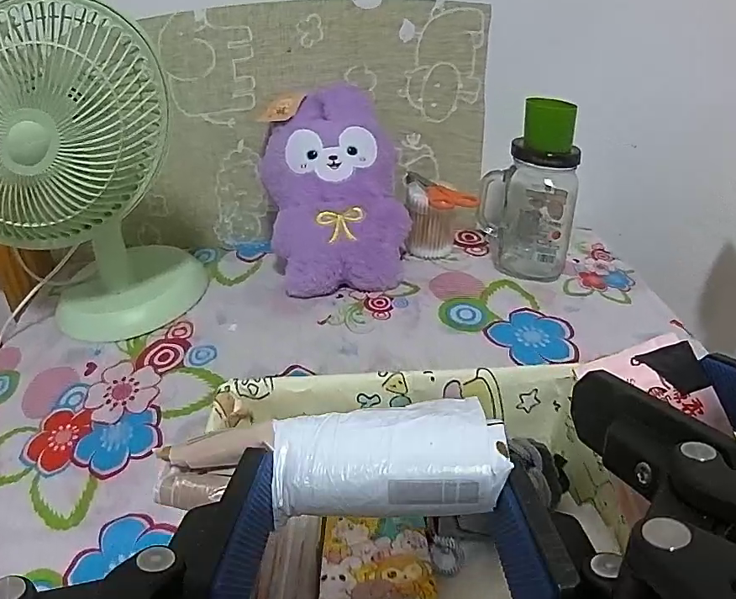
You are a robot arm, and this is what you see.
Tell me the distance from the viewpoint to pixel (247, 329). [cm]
approximately 46.0 cm
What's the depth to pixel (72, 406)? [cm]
approximately 37.2 cm
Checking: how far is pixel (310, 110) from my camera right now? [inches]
approximately 20.0 in
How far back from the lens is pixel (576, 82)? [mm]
approximately 560 mm
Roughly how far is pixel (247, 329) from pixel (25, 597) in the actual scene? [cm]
approximately 40.4 cm
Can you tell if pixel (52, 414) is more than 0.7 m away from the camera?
no
